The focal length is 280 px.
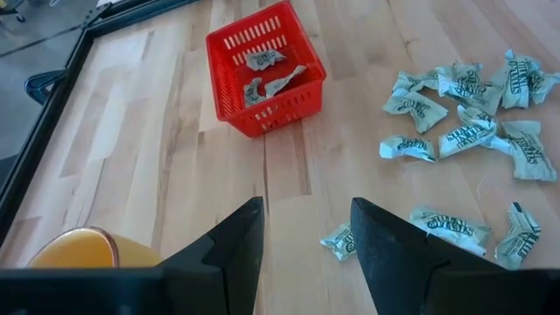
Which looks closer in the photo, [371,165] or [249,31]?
[371,165]

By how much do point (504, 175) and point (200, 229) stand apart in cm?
27.5

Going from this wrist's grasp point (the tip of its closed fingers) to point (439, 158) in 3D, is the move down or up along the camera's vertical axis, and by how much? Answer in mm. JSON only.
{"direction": "up", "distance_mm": 21}

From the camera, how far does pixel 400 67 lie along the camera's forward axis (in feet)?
1.025

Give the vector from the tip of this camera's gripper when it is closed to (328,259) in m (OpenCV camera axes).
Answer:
(0.028, 0.063, 0.127)

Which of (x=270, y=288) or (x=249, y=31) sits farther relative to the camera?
(x=249, y=31)

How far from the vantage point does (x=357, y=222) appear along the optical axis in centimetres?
9.9

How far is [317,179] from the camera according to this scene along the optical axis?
27.6 centimetres

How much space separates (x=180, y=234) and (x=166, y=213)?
0.111ft

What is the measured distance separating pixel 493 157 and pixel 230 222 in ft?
0.815

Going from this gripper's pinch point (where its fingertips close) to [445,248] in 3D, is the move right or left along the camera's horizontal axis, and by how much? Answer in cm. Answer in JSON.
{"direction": "right", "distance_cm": 2.9}

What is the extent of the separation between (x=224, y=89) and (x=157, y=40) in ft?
0.889

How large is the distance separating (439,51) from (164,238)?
357 millimetres

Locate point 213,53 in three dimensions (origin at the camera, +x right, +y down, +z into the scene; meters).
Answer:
(-0.084, -0.129, 0.341)

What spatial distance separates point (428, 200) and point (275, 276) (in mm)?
144

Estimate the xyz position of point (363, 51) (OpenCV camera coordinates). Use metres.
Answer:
(0.098, -0.132, 0.341)

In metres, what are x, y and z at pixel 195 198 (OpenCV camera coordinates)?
(-0.094, 0.041, 0.307)

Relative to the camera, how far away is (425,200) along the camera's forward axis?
23.7cm

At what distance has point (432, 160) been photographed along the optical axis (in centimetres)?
24.6

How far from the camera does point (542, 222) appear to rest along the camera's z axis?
205mm

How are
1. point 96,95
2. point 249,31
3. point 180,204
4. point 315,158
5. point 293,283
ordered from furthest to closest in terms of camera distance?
point 96,95 → point 249,31 → point 180,204 → point 315,158 → point 293,283

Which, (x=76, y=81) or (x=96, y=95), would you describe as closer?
(x=96, y=95)

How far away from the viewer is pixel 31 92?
0.493 metres

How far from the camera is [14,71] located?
8.622 ft

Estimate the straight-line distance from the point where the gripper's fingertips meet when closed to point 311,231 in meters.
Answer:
0.150

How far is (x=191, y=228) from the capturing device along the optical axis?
0.289 m

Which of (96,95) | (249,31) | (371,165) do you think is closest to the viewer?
(371,165)
